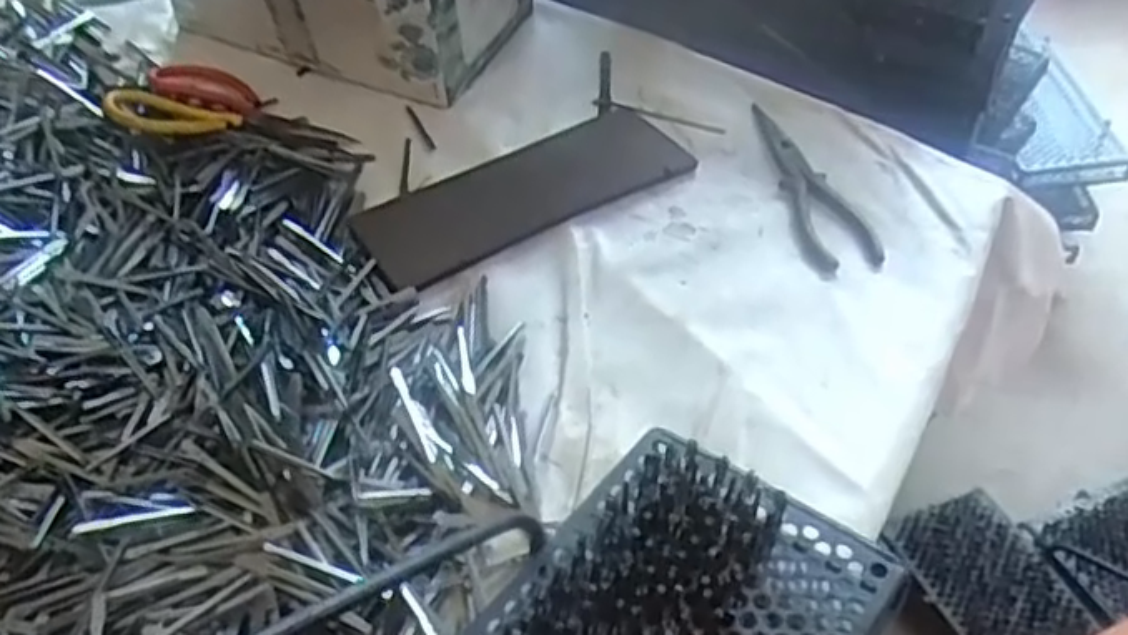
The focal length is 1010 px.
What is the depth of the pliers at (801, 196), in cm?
77.2
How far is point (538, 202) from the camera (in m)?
0.756
